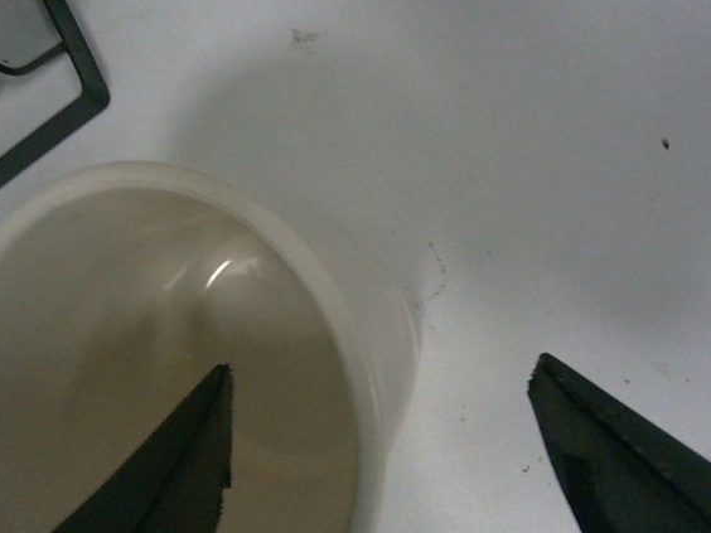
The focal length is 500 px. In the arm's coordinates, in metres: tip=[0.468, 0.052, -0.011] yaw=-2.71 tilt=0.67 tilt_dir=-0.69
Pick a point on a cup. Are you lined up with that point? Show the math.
Cup: pixel (78, 361)
Going straight down, the gripper lands at: (406, 341)
Error right in the image ≈ -0.079 m
Error up in the image ≈ -0.005 m
Image right, in the arm's axes = (cos(yaw), sin(yaw)) = (cos(-2.71), sin(-2.71)) = (-0.908, -0.418)
Image up, in the arm's axes = (-sin(yaw), cos(yaw)) = (0.418, -0.908)
Move = error right · image right + error up · image up = -0.079 · (-0.908, -0.418) + (-0.005) · (0.418, -0.908) = (0.070, 0.038) m
Target = tip + move = (0.468, 0.052) + (0.070, 0.038) = (0.538, 0.090) m
Distance to move = √(0.070² + 0.038²) = 0.080 m
Lined up (within 0.02 m)? 0.080 ≥ 0.02, so no
